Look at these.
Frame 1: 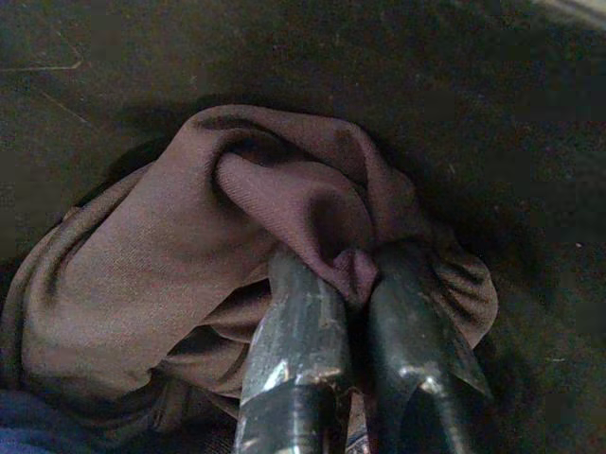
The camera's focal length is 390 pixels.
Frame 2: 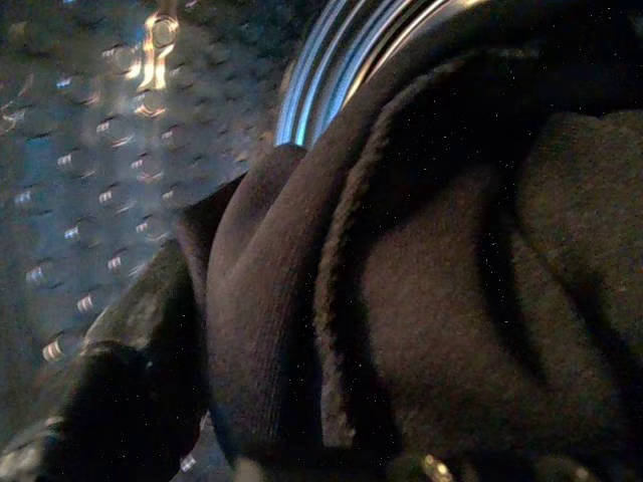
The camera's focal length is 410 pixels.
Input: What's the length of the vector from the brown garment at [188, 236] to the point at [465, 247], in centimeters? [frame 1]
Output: 7.2
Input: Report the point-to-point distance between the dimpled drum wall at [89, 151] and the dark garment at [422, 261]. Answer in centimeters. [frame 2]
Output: 29.5
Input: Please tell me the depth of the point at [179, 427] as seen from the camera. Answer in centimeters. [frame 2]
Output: 6.5
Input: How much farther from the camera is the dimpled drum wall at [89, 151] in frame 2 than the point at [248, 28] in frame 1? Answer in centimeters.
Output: 21.2
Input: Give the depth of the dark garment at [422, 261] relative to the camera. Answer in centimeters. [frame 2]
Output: 6.1
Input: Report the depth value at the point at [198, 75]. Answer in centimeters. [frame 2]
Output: 37.5
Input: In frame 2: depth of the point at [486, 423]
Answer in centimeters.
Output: 5.8
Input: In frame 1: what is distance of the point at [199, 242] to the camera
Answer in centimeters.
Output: 8.8
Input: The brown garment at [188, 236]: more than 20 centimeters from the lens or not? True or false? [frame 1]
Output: False.
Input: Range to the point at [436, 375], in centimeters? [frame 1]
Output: 5.6
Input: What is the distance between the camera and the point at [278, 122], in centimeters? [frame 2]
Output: 49.3
